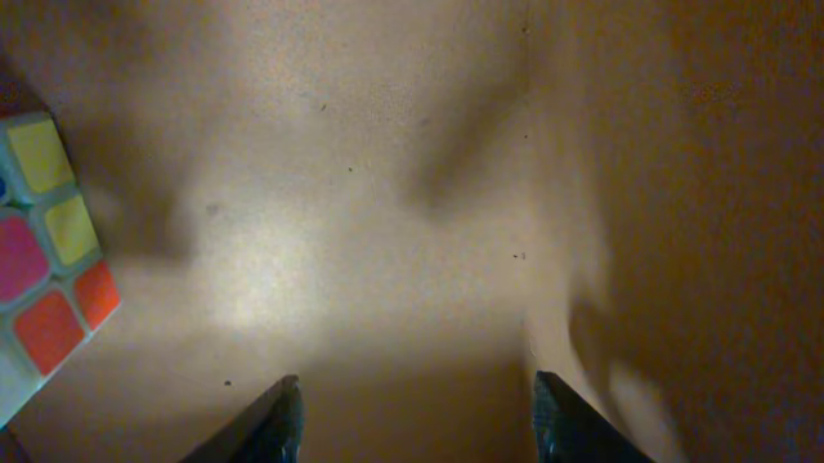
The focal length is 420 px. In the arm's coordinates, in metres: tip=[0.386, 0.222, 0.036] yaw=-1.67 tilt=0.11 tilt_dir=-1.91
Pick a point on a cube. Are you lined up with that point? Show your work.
Cube: at (35, 166)
Going straight down, the gripper lands at: (393, 279)
Error right in the picture: about -0.083 m
Error up in the picture: about 0.043 m
Picture right, in the arm's axes = (cos(yaw), sin(yaw)) = (cos(-1.67), sin(-1.67)) = (-0.099, -0.995)
Picture up, in the arm's axes = (-sin(yaw), cos(yaw)) = (0.995, -0.099)
Move = error right * picture right + error up * picture up = -0.083 * (-0.099, -0.995) + 0.043 * (0.995, -0.099) = (0.051, 0.078) m
Goal = tip + move = (0.386, 0.222) + (0.051, 0.078) = (0.437, 0.300) m
Distance to move = sqrt(0.051^2 + 0.078^2) = 0.093 m
Lined up (within 0.02 m)? 0.093 >= 0.02, so no
